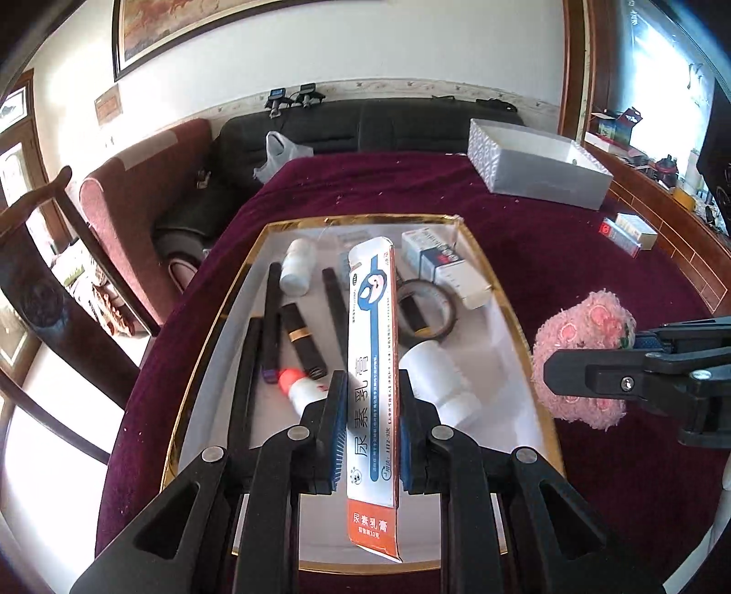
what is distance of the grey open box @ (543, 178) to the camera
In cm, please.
38.8
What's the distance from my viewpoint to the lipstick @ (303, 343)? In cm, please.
20.2
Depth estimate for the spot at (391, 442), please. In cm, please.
8.5
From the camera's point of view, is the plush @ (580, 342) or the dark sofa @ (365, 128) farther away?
dark sofa
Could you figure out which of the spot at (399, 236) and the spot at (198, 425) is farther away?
spot at (399, 236)
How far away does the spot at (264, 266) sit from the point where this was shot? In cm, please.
28.0
